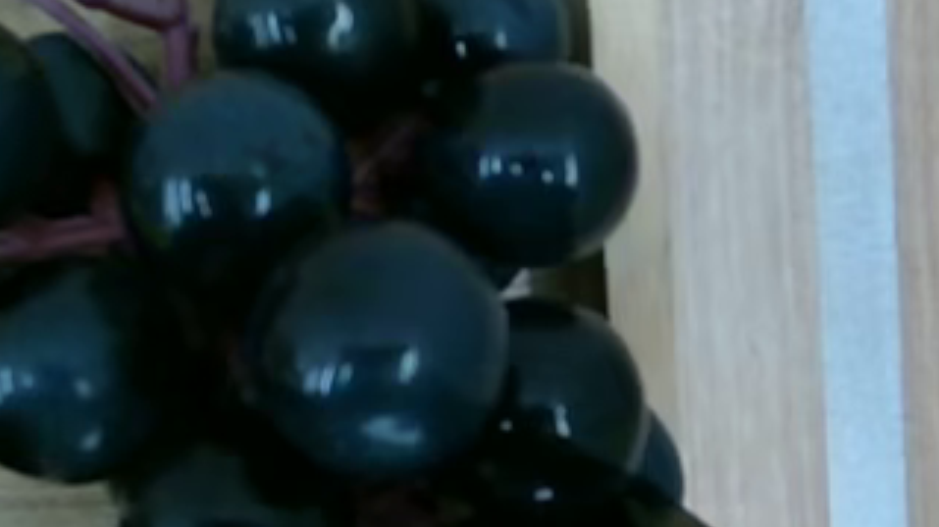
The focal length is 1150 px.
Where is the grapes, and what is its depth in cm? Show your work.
Location: (272, 313)
Edge pixels: (288, 259), (473, 444)
Span in the image = sqrt((473 - 288)**2 + (444 - 259)**2) = 262 px
Actual span ~ 2.1 cm
Depth = focal length * actual span / span in the image = 1150 * 2.1 / 262 = 9.2 cm
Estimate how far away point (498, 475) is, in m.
0.10
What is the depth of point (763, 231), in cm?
15.7
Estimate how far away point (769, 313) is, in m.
0.16
